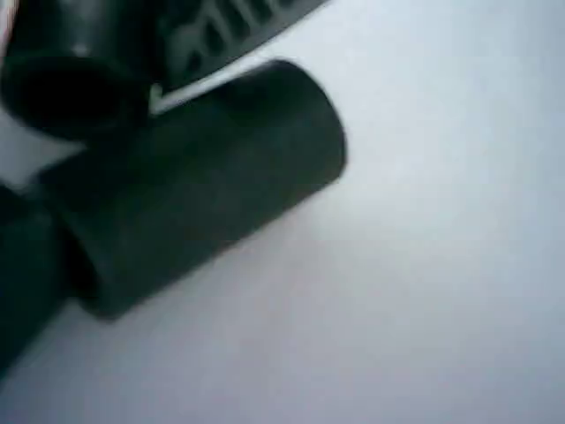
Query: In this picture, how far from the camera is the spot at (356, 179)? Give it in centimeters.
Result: Its depth is about 13.1 cm.
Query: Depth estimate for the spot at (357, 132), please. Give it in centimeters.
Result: The spot at (357, 132) sits about 12.4 cm away.
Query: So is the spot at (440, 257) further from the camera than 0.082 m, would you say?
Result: yes
